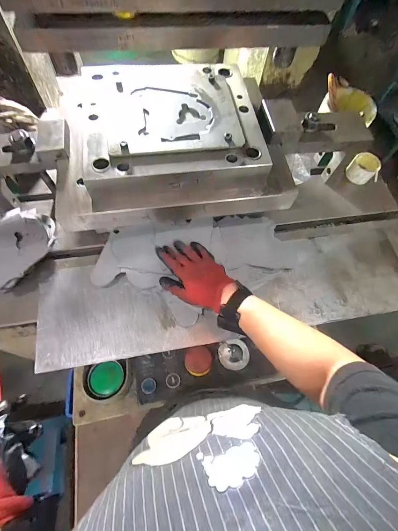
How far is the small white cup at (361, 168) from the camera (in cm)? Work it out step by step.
Edge pixels: (345, 168), (381, 168)
Physical size ≈ 9.2 cm
Size in the image = 381 − 345 = 36 px
Focal length ≈ 270 px
Distance = focal length × physical size / size in the image = 270 × 9.2 / 36 = 69.0 cm
